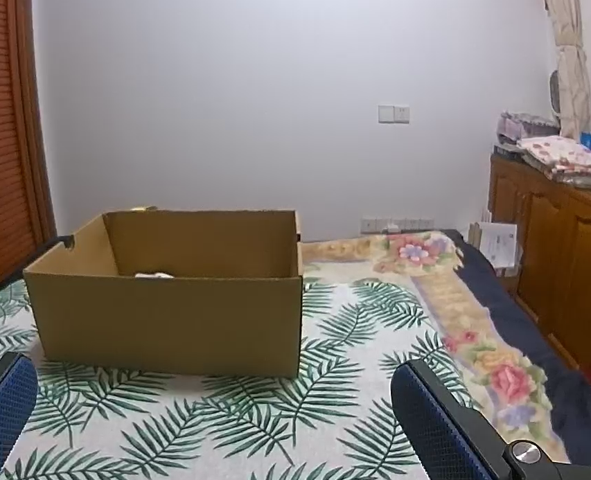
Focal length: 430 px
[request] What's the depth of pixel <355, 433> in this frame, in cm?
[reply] 37.6 centimeters.
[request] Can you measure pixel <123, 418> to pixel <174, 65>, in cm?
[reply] 207.1 centimeters.
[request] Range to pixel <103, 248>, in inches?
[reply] 24.0 inches.
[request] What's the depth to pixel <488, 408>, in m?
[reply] 0.748 meters.
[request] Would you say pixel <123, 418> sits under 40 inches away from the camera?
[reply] Yes.
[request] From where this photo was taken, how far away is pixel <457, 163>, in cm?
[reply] 225.8 centimeters.
